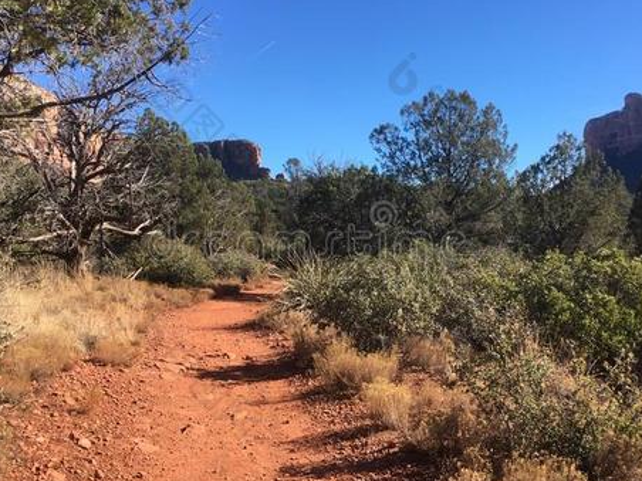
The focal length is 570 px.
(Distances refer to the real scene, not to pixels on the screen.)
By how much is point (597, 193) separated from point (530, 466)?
20.4 metres

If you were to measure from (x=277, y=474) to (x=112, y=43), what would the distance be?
5.44m

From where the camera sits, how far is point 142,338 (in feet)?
31.8

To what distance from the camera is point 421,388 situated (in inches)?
252

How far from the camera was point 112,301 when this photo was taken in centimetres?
1237

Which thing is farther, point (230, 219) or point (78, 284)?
point (230, 219)

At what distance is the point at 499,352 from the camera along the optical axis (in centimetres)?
521

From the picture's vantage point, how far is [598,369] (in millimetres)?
6737

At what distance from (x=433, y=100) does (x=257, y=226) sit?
24.6m

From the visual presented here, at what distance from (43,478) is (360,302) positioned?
500cm

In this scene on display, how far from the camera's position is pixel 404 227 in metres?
21.7

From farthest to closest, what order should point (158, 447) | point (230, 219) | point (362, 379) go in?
point (230, 219)
point (362, 379)
point (158, 447)

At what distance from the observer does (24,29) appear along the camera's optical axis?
5546 millimetres

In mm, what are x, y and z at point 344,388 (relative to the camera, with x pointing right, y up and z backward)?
(282, -1784, -6860)

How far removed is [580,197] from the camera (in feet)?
71.0

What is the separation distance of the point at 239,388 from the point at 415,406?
2.60 meters

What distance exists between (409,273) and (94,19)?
236 inches

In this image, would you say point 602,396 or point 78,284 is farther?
point 78,284

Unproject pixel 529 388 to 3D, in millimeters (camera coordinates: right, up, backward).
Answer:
(1595, -1133, -4370)

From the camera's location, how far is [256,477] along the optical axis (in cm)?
465

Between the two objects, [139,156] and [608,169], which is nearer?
[139,156]

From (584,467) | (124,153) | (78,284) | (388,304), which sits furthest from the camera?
(124,153)

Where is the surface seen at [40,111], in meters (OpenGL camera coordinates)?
(-3.54, 1.63, -7.12)
